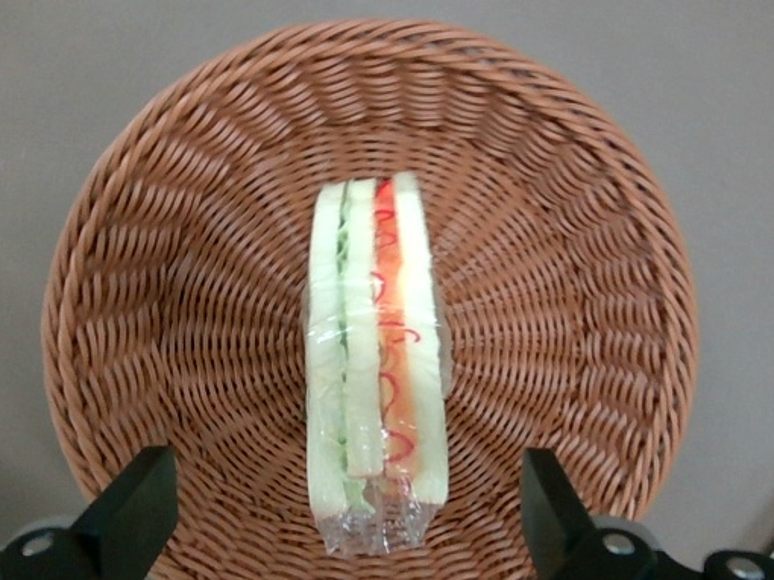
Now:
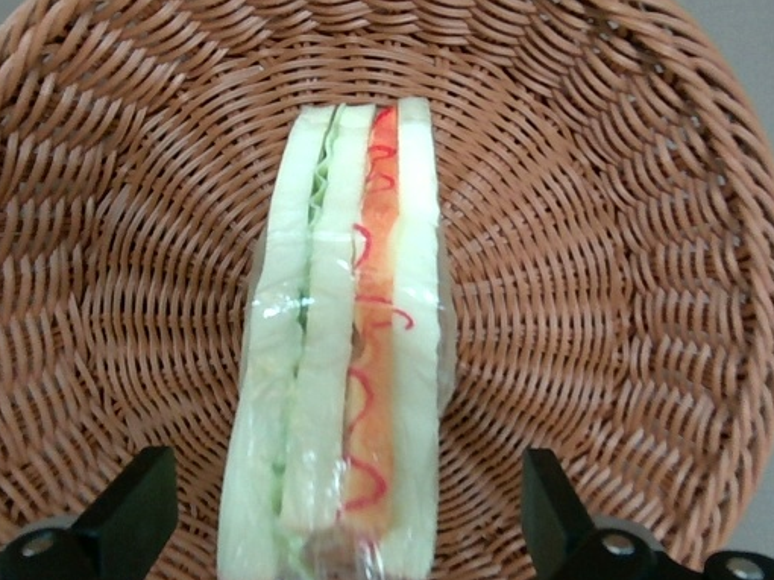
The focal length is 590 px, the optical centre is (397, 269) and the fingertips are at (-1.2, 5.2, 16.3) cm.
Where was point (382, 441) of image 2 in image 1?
[408, 417]
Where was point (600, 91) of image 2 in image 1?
[540, 155]
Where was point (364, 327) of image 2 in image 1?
[387, 343]
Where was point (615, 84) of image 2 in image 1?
[550, 150]
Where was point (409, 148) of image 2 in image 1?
[404, 211]
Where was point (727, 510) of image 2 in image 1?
[663, 457]
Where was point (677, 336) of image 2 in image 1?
[617, 329]
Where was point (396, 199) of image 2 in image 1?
[399, 251]
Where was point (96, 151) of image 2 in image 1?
[167, 229]
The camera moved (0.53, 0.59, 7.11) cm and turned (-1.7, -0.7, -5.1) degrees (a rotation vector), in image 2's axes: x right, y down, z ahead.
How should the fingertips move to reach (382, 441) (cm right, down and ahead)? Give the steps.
Same point in image 1: (408, 417)
Lens distortion: small
With the camera's turn undone = (408, 417) rotated by (1.7, 0.7, 5.1) degrees = (403, 399)
Disparity in y = 399 - 441 = -42 px
Pixels from centre = 399 - 269 = 130 px
Depth = (focal length * move down - pixels from centre * move ahead) / disparity = (590 * 0.59 - 130 * 7.11) / (-42) = (348.1 - 924.3) / (-42) = -576.2 / (-42) = 13.7 cm
Right of the camera = (x - centre x) * depth / focal length = (382 - 397) * 13.7 / 590 = -0.3 cm
Down from the camera = (y - centre y) * depth / focal length = (441 - 269) * 13.7 / 590 = 4.0 cm
From the fingertips = (right, down, depth) - fingertips = (-0.3, 4.0, 13.7) - (-1.2, 5.2, 16.3) = (0.9, -1.2, -2.6) cm
Between the fingers? maybe
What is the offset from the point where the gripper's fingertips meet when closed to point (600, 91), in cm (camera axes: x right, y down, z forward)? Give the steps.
Same point in image 1: (540, 155)
Lens distortion: small
With the camera's turn undone = (540, 155) rotated by (1.7, 0.7, 5.1) degrees = (559, 150)
Disparity in y = 150 - 91 = 59 px
Pixels from centre = 150 - 269 = -119 px
Depth = (focal length * move down - pixels from centre * move ahead) / disparity = (590 * 0.59 - (-119) * 7.11) / 59 = (348.1 - (-846.09)) / 59 = 1194.19 / 59 = 20.2 cm
Right of the camera = (x - centre x) * depth / focal length = (600 - 397) * 20.2 / 590 = 7.0 cm
Down from the camera = (y - centre y) * depth / focal length = (91 - 269) * 20.2 / 590 = -6.1 cm
From the fingertips = (right, down, depth) - fingertips = (7.0, -6.1, 20.2) - (-1.2, 5.2, 16.3) = (8.2, -11.3, 3.9) cm
Between the fingers? no
